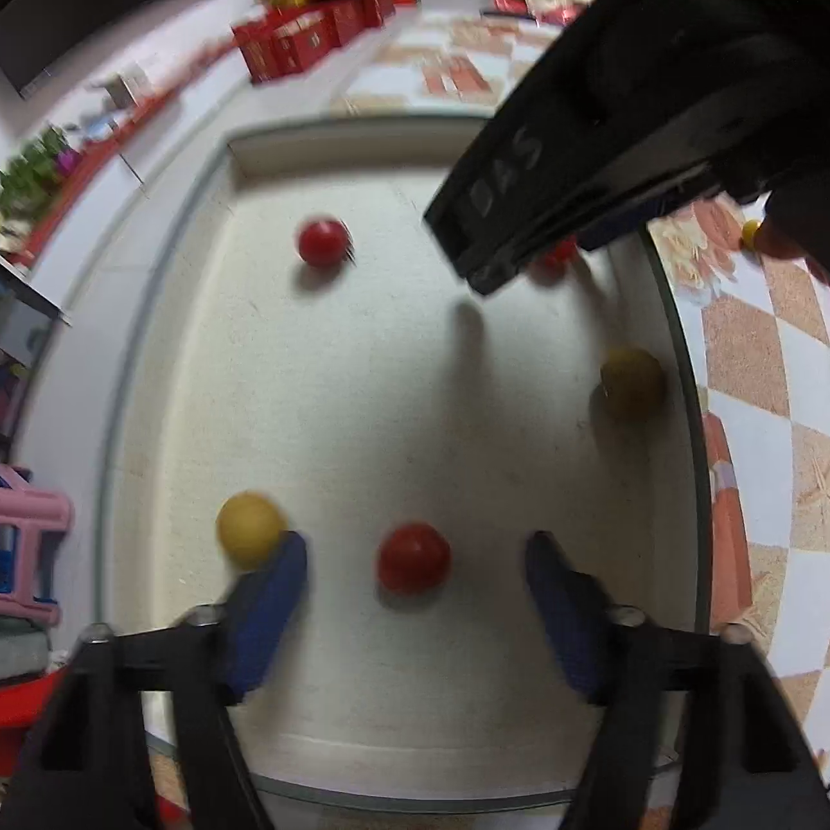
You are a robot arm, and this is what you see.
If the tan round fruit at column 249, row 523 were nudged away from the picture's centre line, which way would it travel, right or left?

left

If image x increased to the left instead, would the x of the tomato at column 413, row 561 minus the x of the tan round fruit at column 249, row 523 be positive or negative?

negative

